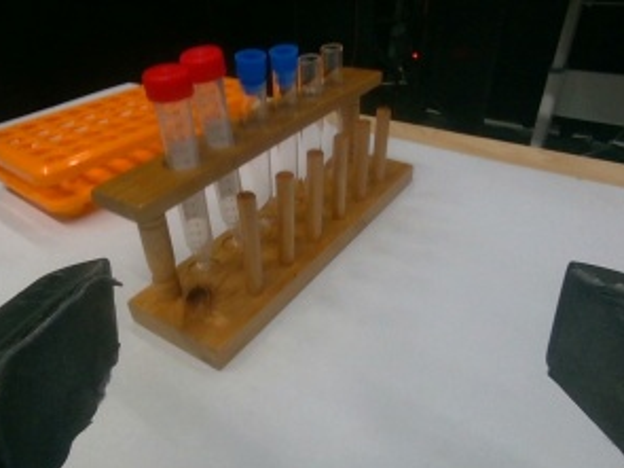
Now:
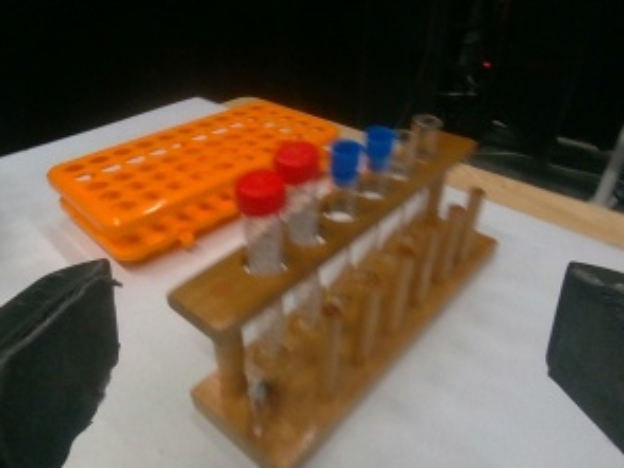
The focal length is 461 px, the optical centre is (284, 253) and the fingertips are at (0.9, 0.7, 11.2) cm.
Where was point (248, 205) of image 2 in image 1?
[155, 91]
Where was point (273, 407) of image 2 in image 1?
[207, 305]
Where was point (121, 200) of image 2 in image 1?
[49, 154]
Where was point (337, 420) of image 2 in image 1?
[269, 309]
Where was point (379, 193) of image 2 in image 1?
[290, 107]
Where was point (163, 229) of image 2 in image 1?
[95, 182]
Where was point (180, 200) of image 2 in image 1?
[107, 151]
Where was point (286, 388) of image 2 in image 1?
[219, 289]
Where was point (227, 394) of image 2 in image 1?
[162, 298]
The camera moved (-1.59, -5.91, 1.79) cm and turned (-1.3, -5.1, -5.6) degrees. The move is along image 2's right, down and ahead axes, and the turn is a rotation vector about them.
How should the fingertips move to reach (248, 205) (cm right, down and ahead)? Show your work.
In image 1: (155, 91)
Lens distortion: small
With the camera's turn undone = (155, 91) rotated by (1.3, 5.1, 5.6) degrees = (214, 73)
Disparity in y = 73 - 205 = -132 px
Pixels from centre = 73 - 253 = -180 px
Depth = (focal length * move down - pixels from centre * move ahead) / disparity = (461 * (-5.91) - (-180) * 1.79) / (-132) = (-2724.51 - (-322.2)) / (-132) = -2402.31 / (-132) = 18.2 cm
Right of the camera = (x - centre x) * depth / focal length = (248 - 284) * 18.2 / 461 = -1.4 cm
Down from the camera = (y - centre y) * depth / focal length = (205 - 253) * 18.2 / 461 = -1.9 cm
Offset = (right, down, depth) - fingertips = (-1.4, -1.9, 18.2) - (0.9, 0.7, 11.2) = (-2.3, -2.6, 7.0) cm
Between the fingers? no
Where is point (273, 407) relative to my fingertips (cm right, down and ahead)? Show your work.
In image 1: (207, 305)
Lens distortion: small
With the camera's turn undone = (207, 305) rotated by (1.3, 5.1, 5.6) degrees = (245, 288)
Disparity in y = 288 - 407 = -119 px
Pixels from centre = 288 - 253 = 35 px
Depth = (focal length * move down - pixels from centre * move ahead) / disparity = (461 * (-5.91) - 35 * 1.79) / (-119) = (-2724.51 - 62.65) / (-119) = -2787.16 / (-119) = 23.4 cm
Right of the camera = (x - centre x) * depth / focal length = (273 - 284) * 23.4 / 461 = -0.6 cm
Down from the camera = (y - centre y) * depth / focal length = (407 - 253) * 23.4 / 461 = 7.8 cm
Offset = (right, down, depth) - fingertips = (-0.6, 7.8, 23.4) - (0.9, 0.7, 11.2) = (-1.5, 7.1, 12.2) cm
Between the fingers? no
